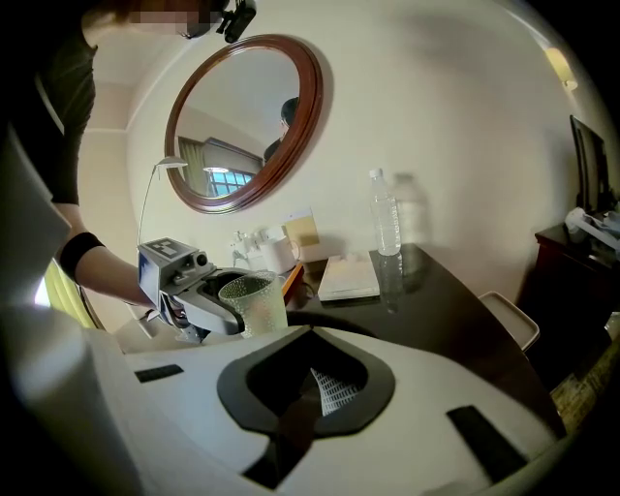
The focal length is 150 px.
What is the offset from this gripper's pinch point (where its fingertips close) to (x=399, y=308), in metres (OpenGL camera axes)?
(0.138, -0.033, -0.087)

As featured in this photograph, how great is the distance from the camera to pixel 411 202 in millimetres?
361

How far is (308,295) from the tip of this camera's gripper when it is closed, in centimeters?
19.8

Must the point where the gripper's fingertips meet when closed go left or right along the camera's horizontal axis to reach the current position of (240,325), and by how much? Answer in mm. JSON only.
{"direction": "left", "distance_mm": 60}

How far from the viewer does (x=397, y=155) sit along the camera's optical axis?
32.8 centimetres

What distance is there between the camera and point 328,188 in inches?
15.89

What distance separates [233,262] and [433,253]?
0.708 metres

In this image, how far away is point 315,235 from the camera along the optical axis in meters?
0.460

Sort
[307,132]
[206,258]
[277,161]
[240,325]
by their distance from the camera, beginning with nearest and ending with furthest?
[240,325]
[206,258]
[307,132]
[277,161]

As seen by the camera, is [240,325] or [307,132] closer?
[240,325]

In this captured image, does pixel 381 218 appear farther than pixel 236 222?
No

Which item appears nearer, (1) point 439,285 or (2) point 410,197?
(1) point 439,285

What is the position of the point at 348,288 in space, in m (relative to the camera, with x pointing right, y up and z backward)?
(0.066, -0.067, -0.261)

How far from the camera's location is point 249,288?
192 millimetres

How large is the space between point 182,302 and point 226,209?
443 millimetres

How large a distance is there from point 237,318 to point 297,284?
9.66 inches

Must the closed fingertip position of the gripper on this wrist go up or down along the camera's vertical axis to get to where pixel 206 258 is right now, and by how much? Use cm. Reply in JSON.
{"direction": "up", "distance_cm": 4.3}

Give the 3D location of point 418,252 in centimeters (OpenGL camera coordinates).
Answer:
(27.1, -0.1, -32.4)

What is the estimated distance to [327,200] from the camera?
0.415 meters

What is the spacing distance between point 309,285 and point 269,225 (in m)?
0.262

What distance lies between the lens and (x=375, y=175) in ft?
1.009

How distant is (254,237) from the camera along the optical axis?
0.504 meters

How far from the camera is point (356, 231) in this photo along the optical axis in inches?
16.75

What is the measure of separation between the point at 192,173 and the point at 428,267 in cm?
88.7

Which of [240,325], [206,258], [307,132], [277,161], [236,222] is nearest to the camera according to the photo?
[240,325]

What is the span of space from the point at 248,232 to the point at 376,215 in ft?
1.422

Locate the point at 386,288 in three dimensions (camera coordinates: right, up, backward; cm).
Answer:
(13.4, -6.7, -24.7)
